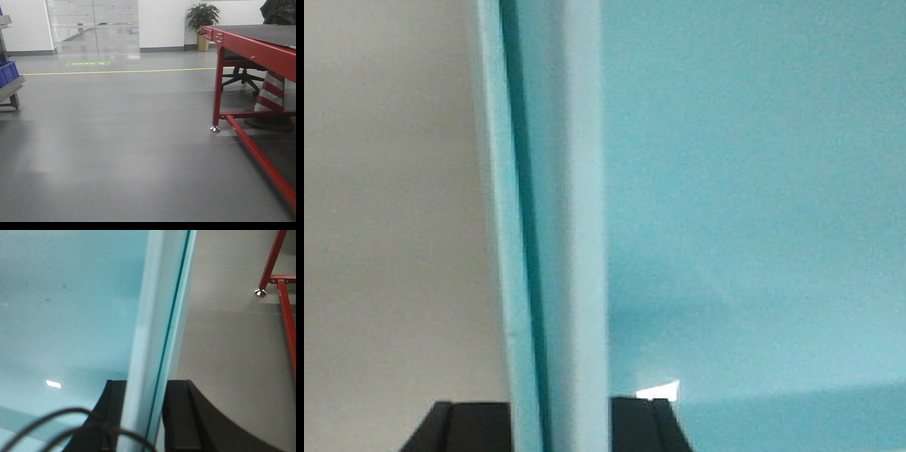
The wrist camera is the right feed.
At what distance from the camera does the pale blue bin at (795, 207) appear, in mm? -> 203mm
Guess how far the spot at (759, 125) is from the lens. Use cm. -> 20.1cm
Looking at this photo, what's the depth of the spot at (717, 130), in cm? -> 20.0cm
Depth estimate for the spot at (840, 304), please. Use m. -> 0.204m
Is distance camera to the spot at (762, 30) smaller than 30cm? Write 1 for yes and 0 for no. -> 1
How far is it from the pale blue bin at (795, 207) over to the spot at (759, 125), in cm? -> 2.4cm
